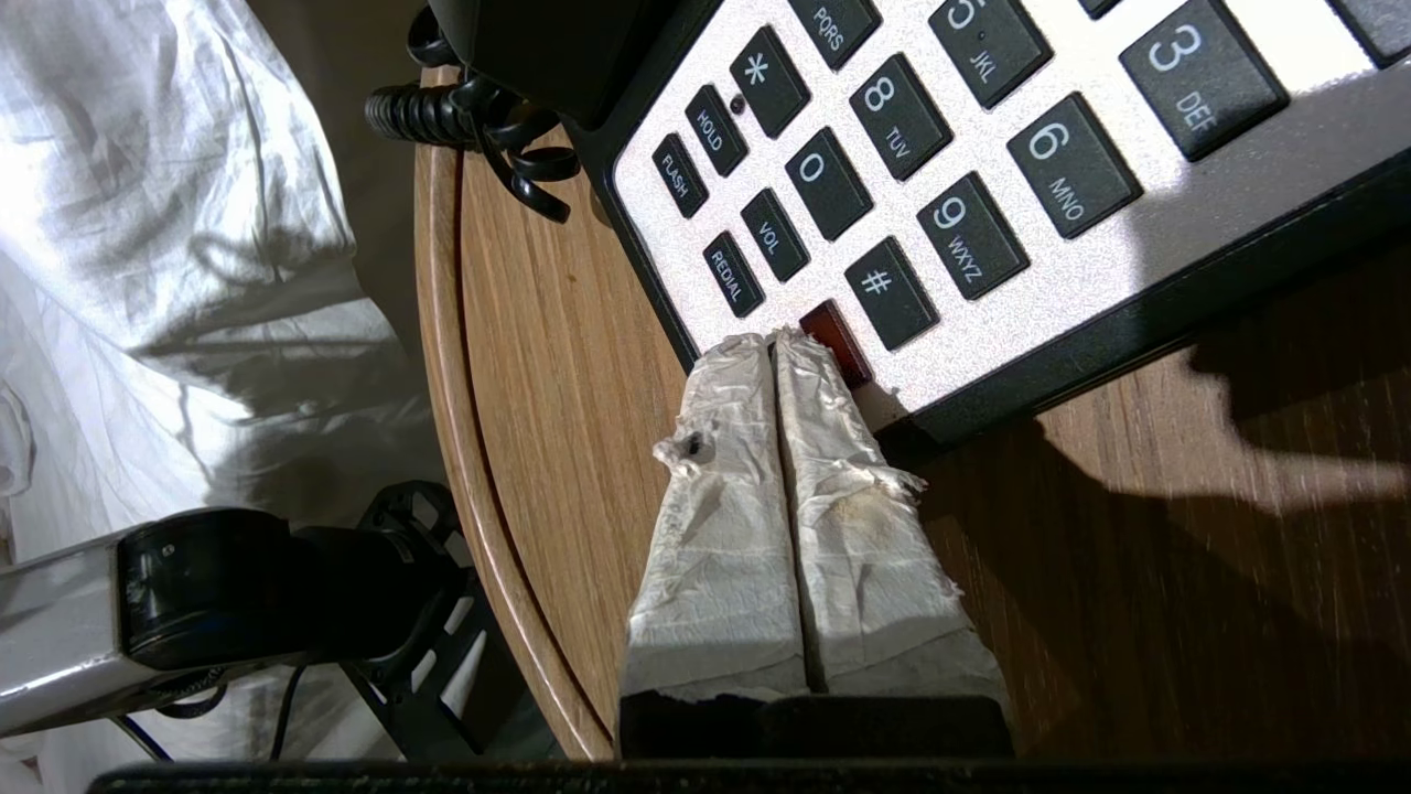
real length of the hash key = 0.6 in.
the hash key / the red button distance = 0.5 in.
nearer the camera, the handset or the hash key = The hash key.
